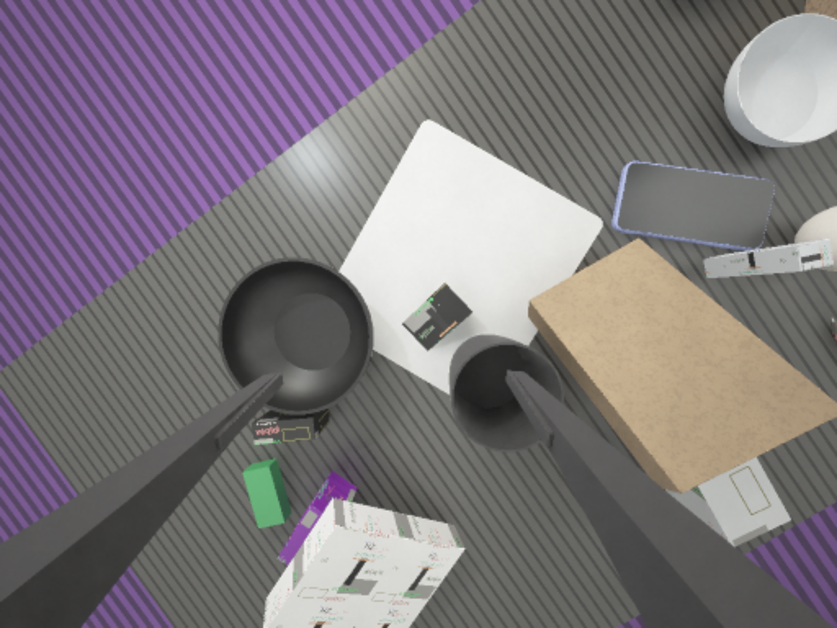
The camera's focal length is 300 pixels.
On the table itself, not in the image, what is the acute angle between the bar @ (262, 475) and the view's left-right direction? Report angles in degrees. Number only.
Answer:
76
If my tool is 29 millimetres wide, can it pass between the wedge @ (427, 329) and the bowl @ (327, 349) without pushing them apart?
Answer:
yes
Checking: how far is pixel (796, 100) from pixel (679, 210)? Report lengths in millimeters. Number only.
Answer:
161
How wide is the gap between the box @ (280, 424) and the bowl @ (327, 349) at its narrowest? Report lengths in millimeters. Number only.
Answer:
6
